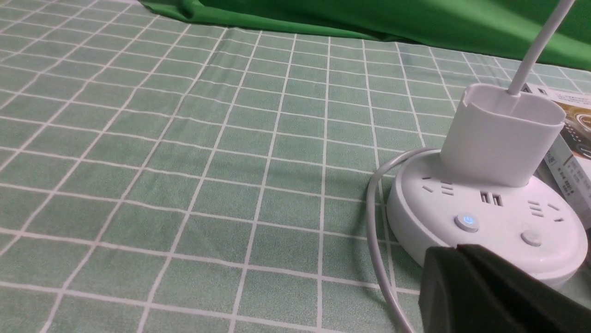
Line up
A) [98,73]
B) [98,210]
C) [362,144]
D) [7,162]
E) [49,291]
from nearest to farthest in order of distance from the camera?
[49,291]
[98,210]
[7,162]
[362,144]
[98,73]

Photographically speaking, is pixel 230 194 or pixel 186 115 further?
pixel 186 115

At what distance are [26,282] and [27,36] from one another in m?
0.389

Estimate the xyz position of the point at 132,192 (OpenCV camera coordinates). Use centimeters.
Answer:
(-12.6, 1.6, 31.9)

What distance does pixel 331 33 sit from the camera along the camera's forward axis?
621 mm

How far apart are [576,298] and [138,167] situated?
33.9cm

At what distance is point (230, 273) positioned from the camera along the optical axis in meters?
0.271

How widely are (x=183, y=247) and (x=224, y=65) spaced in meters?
0.286

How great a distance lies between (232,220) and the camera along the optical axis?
307 millimetres

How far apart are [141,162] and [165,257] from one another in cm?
10.7

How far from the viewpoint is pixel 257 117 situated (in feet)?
1.390

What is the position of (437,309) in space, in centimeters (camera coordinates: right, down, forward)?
(3.3, 3.2, 9.8)

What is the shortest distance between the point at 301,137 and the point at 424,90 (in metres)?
0.199

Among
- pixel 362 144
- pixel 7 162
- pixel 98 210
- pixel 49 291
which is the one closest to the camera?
pixel 49 291

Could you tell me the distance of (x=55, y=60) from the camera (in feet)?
1.544

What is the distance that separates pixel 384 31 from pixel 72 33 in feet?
1.397

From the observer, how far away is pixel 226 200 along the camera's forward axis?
323mm

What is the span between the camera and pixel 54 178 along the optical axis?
0.322m

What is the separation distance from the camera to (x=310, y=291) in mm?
267

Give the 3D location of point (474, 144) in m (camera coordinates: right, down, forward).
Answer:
(0.131, -0.020, 0.309)

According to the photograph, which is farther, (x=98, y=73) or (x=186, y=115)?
(x=98, y=73)

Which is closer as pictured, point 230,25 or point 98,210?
point 98,210

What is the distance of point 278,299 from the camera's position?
10.23 inches
